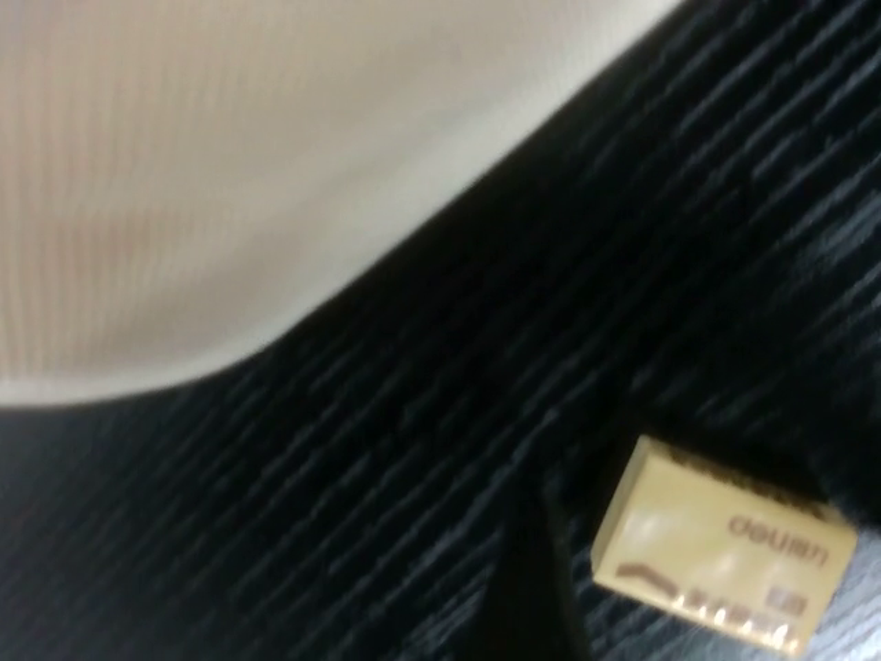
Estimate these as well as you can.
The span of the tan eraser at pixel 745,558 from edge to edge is twenty-three millimetres.
